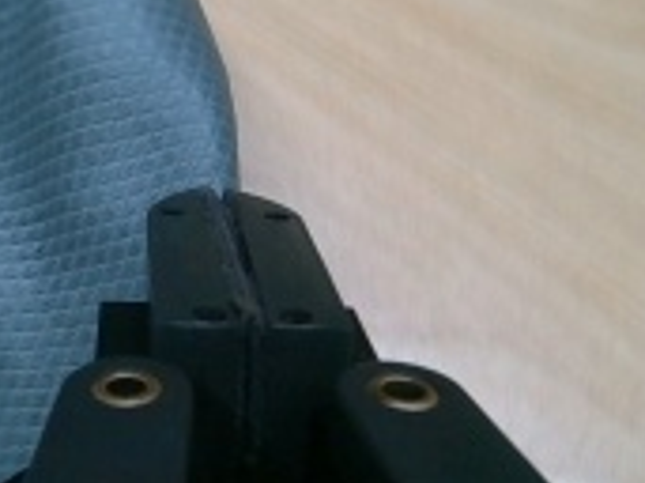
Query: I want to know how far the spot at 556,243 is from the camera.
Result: The depth is 18.3 cm.
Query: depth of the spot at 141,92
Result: 12.7 cm from the camera.
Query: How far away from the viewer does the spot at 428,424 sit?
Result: About 7.1 cm.
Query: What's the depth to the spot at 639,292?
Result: Somewhere near 18.1 cm.
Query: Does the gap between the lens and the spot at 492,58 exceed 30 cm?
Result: No
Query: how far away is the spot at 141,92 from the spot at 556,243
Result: roughly 9.7 cm
